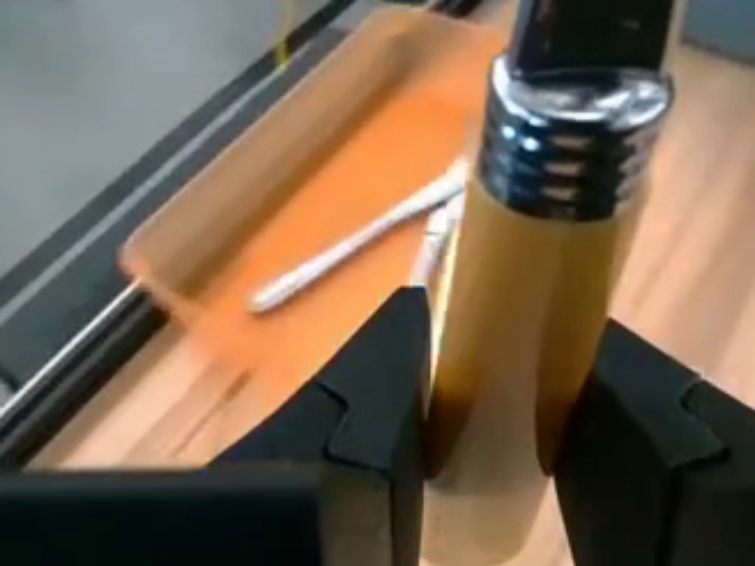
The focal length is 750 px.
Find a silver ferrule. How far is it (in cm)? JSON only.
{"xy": [572, 125], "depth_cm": 5.8}
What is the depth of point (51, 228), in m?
1.639
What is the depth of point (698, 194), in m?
0.456
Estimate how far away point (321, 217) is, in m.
0.475
